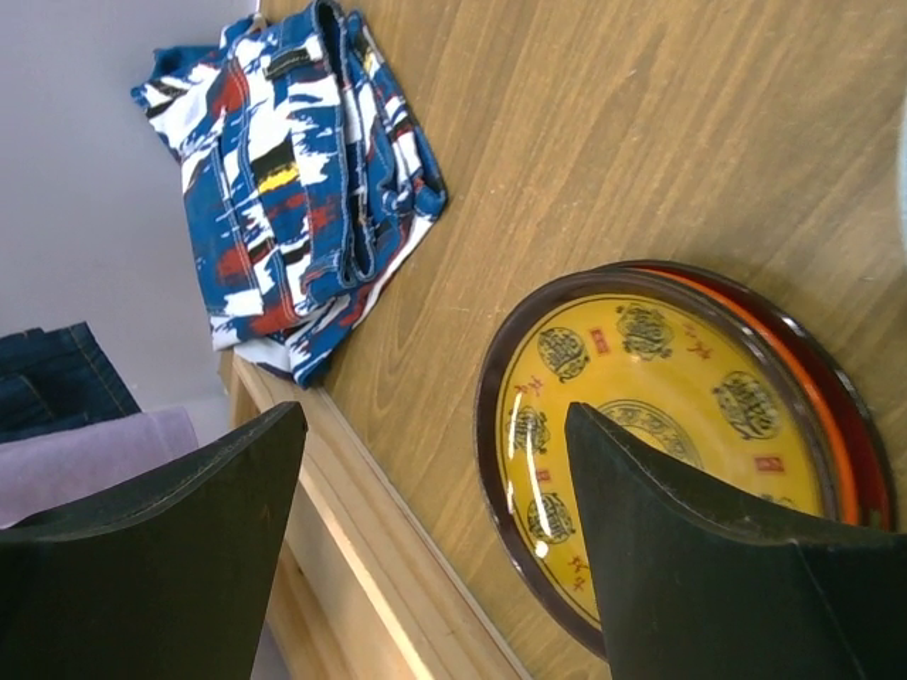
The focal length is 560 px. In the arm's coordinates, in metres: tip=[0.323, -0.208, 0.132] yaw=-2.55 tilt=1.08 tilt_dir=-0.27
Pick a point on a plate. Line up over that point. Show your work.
Plate: pixel (631, 343)
Where the gripper would land: (632, 373)
Offset right in the image ≈ 0.000 m
Offset up in the image ≈ 0.012 m
Image right, in the arm's axes = (cos(yaw), sin(yaw)) = (cos(-2.55), sin(-2.55)) = (-0.830, -0.558)
Image up, in the arm's axes = (-sin(yaw), cos(yaw)) = (0.558, -0.830)
Move = offset right · image right + offset up · image up = 0.000 · (-0.830, -0.558) + 0.012 · (0.558, -0.830) = (0.007, -0.010) m
Target = tip + move = (0.323, -0.208) + (0.007, -0.010) = (0.330, -0.218) m
Distance to move = √(0.007² + (-0.010)²) = 0.012 m
Lined up before moving (within 0.02 m)? 0.012 < 0.02, so yes
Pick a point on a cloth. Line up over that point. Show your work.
Cloth: pixel (313, 187)
Where the gripper would land: (632, 373)
Offset right in the image ≈ -0.234 m
Offset up in the image ≈ 0.092 m
Image right, in the arm's axes = (cos(yaw), sin(yaw)) = (cos(-2.55), sin(-2.55)) = (-0.830, -0.558)
Image up, in the arm's axes = (-sin(yaw), cos(yaw)) = (0.558, -0.830)
Move = offset right · image right + offset up · image up = -0.234 · (-0.830, -0.558) + 0.092 · (0.558, -0.830) = (0.246, 0.054) m
Target = tip + move = (0.323, -0.208) + (0.246, 0.054) = (0.569, -0.154) m
Distance to move = √(0.246² + 0.054²) = 0.252 m
Lined up before moving (within 0.02 m)? 0.252 ≥ 0.02, so no
